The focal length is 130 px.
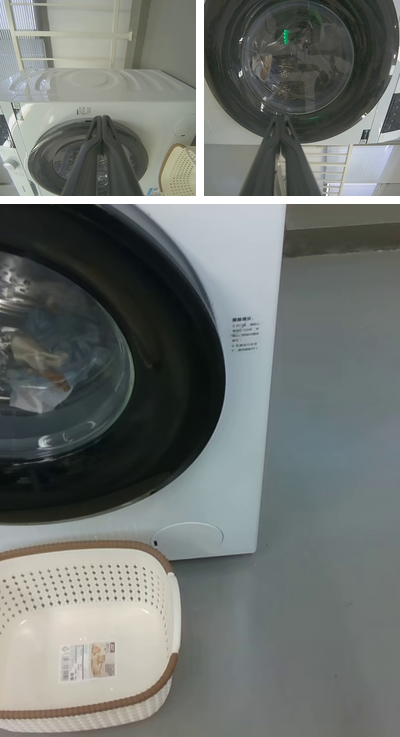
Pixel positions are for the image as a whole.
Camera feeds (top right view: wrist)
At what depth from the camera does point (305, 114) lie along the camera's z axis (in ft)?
1.355

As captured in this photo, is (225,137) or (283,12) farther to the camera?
(225,137)

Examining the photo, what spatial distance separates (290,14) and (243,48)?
0.483ft

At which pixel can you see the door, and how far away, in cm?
[224, 89], 33.8 cm

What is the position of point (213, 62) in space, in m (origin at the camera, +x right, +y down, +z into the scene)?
(-0.220, -0.088, 0.302)

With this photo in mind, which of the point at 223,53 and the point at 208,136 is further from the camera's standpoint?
the point at 208,136

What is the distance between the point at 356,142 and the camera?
471 millimetres

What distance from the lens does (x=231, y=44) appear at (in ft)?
0.978

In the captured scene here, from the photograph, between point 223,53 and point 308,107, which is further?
point 308,107

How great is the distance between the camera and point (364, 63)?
335 mm

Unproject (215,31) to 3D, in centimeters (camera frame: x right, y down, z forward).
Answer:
(-19.3, -15.2, 26.8)

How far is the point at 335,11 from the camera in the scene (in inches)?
11.45

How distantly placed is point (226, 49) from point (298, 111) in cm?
26.3

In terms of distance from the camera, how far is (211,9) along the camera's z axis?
0.247 metres

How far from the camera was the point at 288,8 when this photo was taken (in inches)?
11.47

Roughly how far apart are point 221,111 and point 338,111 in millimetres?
374

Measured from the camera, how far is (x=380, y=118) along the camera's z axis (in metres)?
0.435

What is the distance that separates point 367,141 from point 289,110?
0.928ft
